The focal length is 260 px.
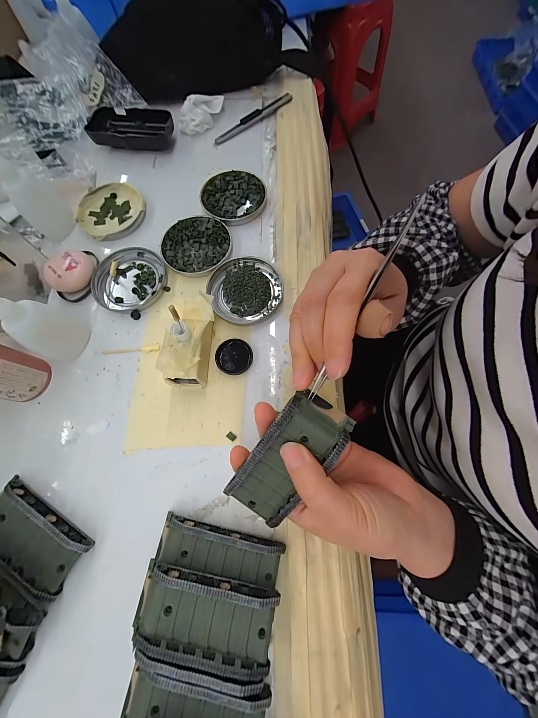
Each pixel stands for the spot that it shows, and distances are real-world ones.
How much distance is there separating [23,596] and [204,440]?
0.162m

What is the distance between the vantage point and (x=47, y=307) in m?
0.235

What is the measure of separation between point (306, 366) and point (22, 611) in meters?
0.261

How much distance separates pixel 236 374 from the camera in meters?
0.256

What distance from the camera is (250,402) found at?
248 mm

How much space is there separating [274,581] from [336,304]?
0.206 m

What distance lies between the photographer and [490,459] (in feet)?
0.634

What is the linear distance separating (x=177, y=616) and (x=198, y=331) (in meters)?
0.210

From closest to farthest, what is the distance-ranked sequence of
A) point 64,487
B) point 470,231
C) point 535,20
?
point 64,487
point 470,231
point 535,20

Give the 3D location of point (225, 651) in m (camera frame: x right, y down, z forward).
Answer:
(-0.029, 0.194, 0.175)

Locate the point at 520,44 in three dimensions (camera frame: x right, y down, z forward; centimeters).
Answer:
(145.2, -181.5, 152.5)

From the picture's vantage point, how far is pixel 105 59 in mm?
353

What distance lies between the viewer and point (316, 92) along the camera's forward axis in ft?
1.302

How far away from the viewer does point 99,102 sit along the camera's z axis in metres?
0.377

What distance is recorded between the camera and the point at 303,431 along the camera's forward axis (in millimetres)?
165

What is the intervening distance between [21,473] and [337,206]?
1.298m

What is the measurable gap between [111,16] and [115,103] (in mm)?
129

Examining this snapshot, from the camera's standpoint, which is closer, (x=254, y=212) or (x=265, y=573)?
(x=265, y=573)

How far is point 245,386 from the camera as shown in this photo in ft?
0.835

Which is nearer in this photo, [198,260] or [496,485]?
[496,485]

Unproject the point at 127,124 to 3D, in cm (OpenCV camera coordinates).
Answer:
(-19.4, -32.2, 36.3)

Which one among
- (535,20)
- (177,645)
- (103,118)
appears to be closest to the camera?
(177,645)
